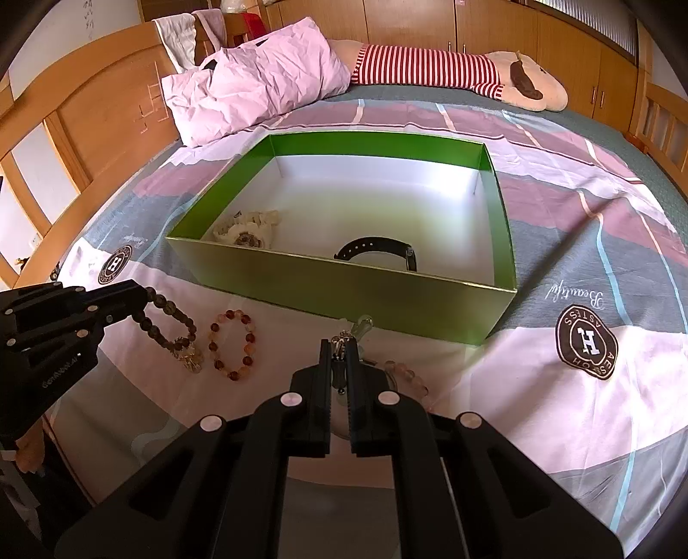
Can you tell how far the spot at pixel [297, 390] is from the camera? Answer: 8.3 centimetres
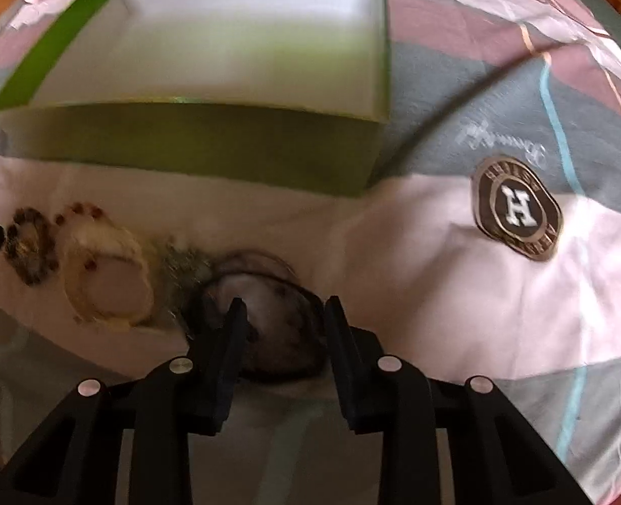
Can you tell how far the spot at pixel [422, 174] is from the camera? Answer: 18.6 centimetres
